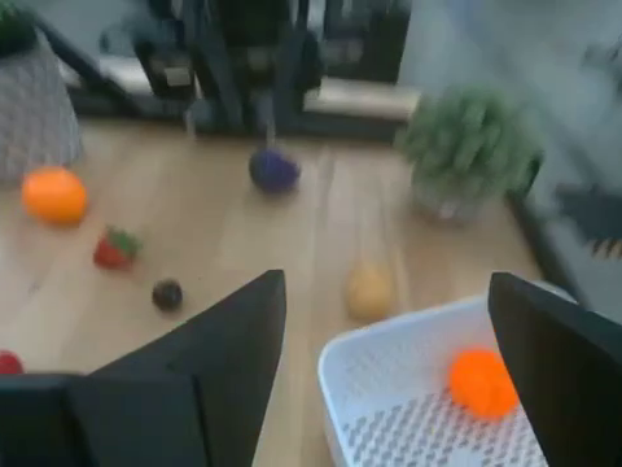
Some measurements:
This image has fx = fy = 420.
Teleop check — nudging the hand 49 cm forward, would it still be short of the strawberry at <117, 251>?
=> no
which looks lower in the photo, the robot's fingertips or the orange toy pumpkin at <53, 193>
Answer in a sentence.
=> In the photo, the robot's fingertips appear lower than the orange toy pumpkin at <53, 193>.
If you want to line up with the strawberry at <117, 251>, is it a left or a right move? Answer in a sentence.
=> Relative to the gripper, the strawberry at <117, 251> is on the left.
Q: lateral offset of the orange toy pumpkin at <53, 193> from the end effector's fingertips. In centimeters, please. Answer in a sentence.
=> The lateral move that lines the hand up with the orange toy pumpkin at <53, 193> is 29.2 cm to the left.
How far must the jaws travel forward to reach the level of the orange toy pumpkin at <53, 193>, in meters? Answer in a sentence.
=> The approach depth from the fingertips to the orange toy pumpkin at <53, 193> is about 0.290 m.
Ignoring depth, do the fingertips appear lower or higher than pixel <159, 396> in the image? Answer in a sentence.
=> The fingertips are higher in the image.
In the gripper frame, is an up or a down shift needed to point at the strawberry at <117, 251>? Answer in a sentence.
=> In the tool frame, the vertical direction toward the strawberry at <117, 251> is down.
